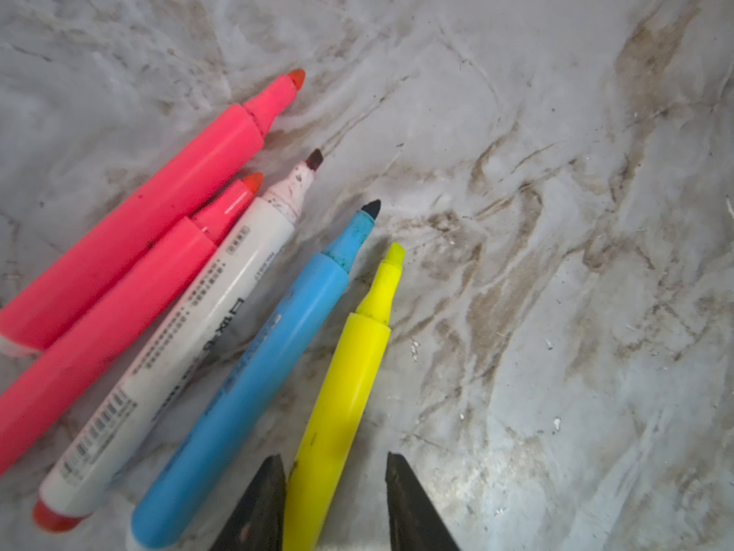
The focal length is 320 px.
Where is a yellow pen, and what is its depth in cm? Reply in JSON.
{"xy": [347, 371], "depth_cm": 9.6}
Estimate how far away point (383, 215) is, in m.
0.116
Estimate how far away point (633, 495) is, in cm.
11.6
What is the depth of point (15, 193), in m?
0.105
